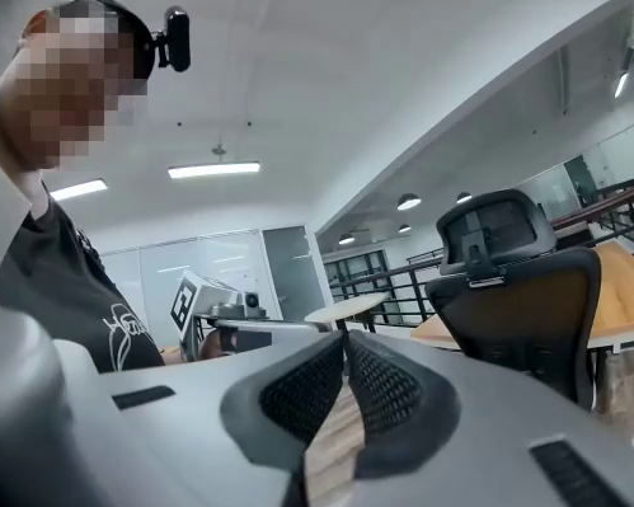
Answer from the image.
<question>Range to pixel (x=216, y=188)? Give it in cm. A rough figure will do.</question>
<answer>355 cm</answer>
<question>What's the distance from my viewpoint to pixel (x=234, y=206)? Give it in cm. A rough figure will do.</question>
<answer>371 cm</answer>
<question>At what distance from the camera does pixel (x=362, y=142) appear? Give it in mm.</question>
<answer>2469 mm</answer>
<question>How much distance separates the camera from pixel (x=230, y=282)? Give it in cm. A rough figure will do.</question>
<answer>340 cm</answer>
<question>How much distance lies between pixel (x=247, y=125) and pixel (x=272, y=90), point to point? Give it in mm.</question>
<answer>709 mm</answer>
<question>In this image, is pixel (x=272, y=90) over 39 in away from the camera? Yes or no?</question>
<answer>yes</answer>
